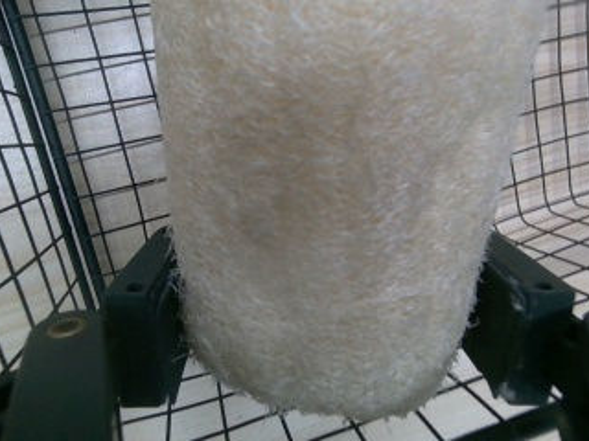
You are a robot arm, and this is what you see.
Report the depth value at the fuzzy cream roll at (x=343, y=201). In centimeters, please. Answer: 4.4 cm
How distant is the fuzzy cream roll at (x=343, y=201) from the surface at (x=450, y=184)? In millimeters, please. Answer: 15 mm
